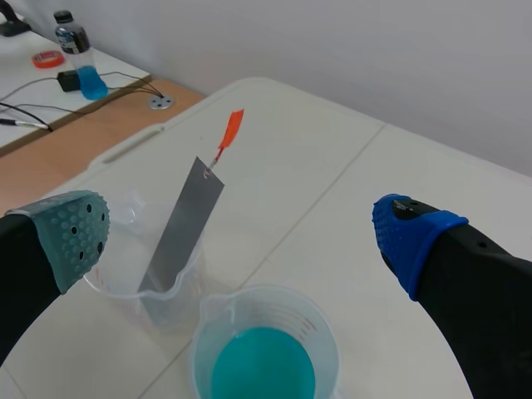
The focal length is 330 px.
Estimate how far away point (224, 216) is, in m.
0.40
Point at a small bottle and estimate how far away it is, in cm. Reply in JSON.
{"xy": [71, 33], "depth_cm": 78.9}
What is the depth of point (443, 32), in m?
0.51
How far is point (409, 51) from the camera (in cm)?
55.7
